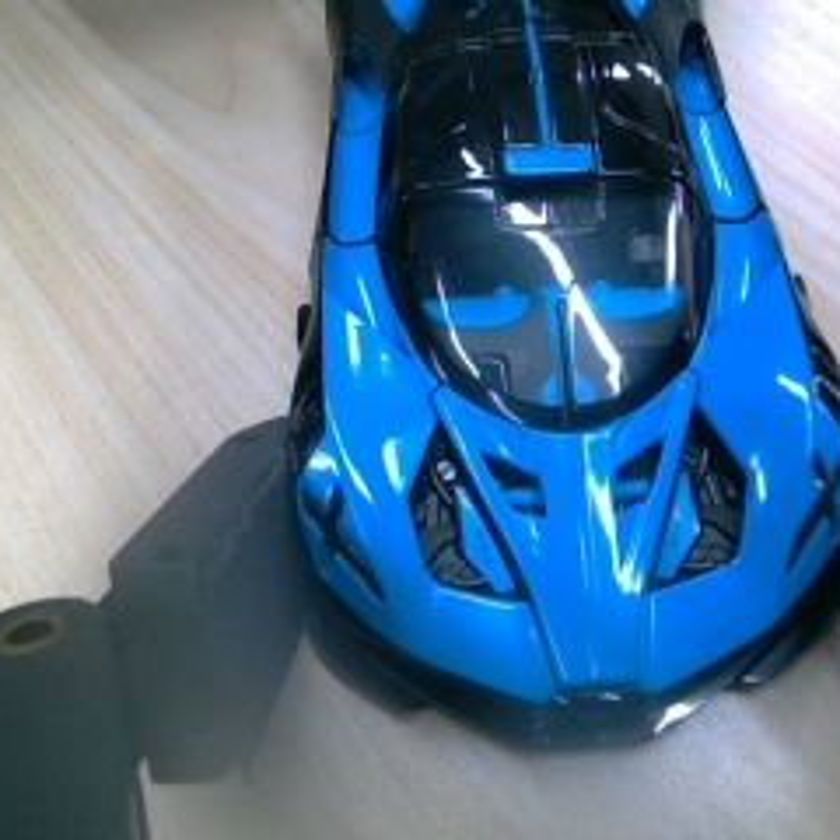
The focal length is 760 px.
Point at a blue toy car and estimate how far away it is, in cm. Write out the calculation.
Location: (575, 449)
Opposite edges: (302, 371), (838, 371)
Span in pixels = 838 - 302 = 536 px
Real span ≈ 5.8 cm
Depth = focal length * real span / span in pixels = 760 * 5.8 / 536 = 8.2 cm
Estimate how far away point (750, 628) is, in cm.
8.5
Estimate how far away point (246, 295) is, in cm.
13.0
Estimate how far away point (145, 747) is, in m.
0.066
